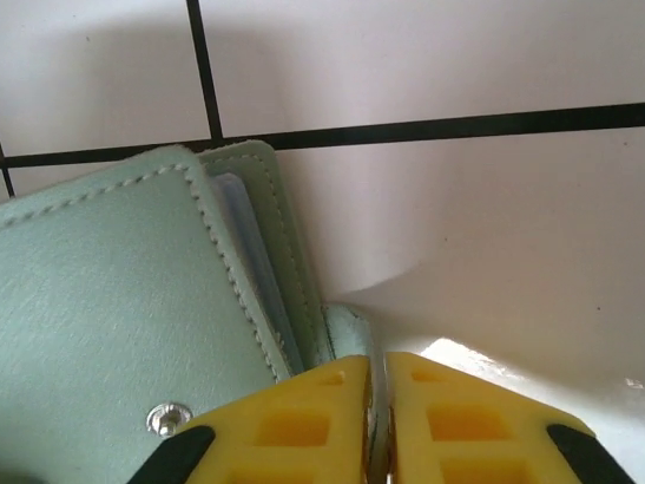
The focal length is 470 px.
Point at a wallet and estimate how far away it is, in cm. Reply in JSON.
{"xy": [155, 283], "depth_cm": 9.8}
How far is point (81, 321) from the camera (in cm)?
9.8
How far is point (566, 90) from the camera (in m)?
0.080
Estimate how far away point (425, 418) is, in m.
0.066
